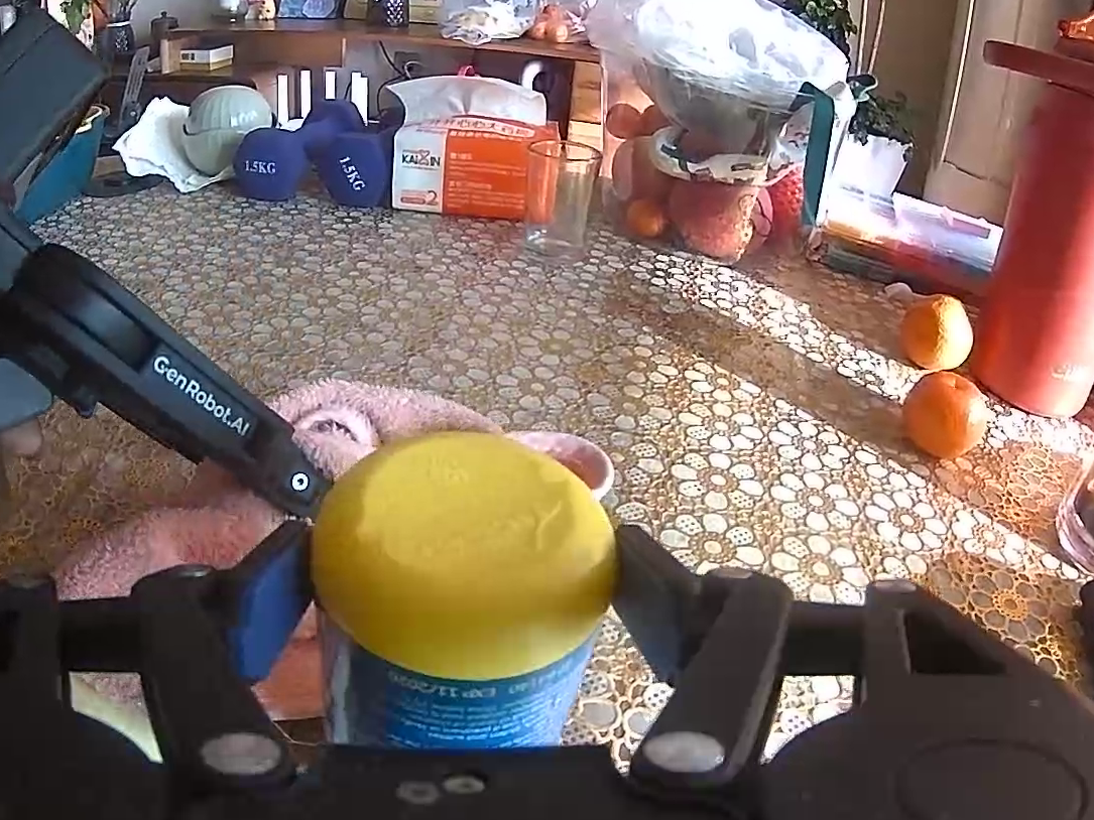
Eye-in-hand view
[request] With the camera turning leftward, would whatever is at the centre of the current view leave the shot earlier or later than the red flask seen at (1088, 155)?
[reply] later
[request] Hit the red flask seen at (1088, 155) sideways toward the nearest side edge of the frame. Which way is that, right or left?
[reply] right
